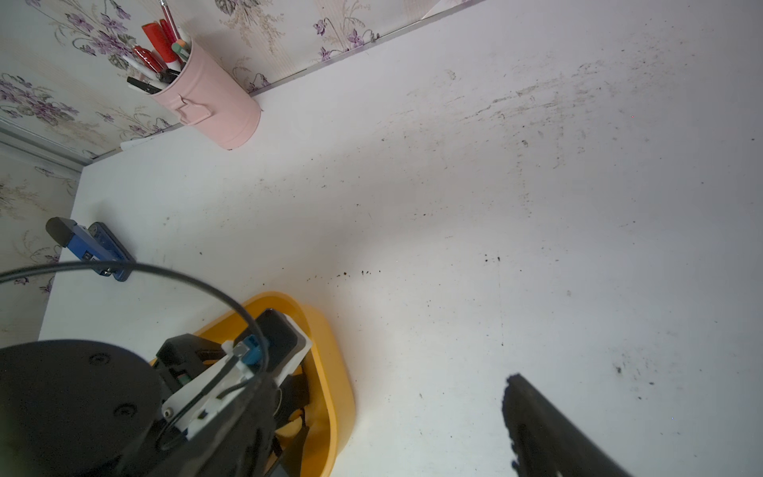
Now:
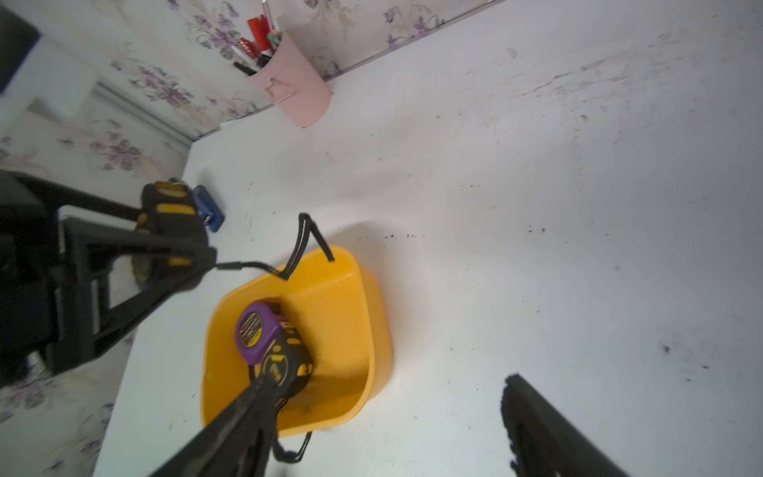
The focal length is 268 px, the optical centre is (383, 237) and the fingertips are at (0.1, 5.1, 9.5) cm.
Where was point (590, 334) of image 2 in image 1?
[552, 362]
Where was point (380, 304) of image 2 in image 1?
[337, 355]
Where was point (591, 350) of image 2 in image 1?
[555, 378]
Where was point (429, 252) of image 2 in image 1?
[387, 289]
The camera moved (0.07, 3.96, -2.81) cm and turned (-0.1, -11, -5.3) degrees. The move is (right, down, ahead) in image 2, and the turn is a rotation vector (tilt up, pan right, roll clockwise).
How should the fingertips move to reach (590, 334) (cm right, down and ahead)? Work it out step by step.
Same point in image 1: (552, 362)
Lens distortion: small
With the camera's turn undone = (552, 362) rotated by (0.1, 11, 5.3) degrees = (619, 401)
Disparity in y = 401 − 334 = 67 px
Pixels from centre = 401 − 237 = 164 px
Depth = (focal length × move down − pixels from centre × move ahead) ÷ disparity = (268 × 3.96 − 164 × (-2.81)) ÷ 67 = (1061.28 − (-460.84)) ÷ 67 = 1522.12 ÷ 67 = 22.7 cm
Right of the camera ≈ 17.5 cm
Down from the camera ≈ 7.7 cm
Offset = (right, down, depth) − fingertips = (17.5, 7.7, 22.7) − (0.1, 5.1, 9.5) = (17.4, 2.6, 13.2) cm
Between the fingers? no
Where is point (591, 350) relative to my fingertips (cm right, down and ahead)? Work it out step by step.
Same point in image 1: (555, 378)
Lens distortion: small
With the camera's turn undone = (555, 378) rotated by (0.1, 11, 5.3) degrees = (621, 420)
Disparity in y = 420 − 350 = 70 px
Pixels from centre = 420 − 237 = 183 px
Depth = (focal length × move down − pixels from centre × move ahead) ÷ disparity = (268 × 3.96 − 183 × (-2.81)) ÷ 70 = (1061.28 − (-514.23)) ÷ 70 = 1575.51 ÷ 70 = 22.5 cm
Right of the camera ≈ 17.5 cm
Down from the camera ≈ 8.8 cm
Offset = (right, down, depth) − fingertips = (17.5, 8.8, 22.5) − (0.1, 5.1, 9.5) = (17.4, 3.7, 13.0) cm
Between the fingers? no
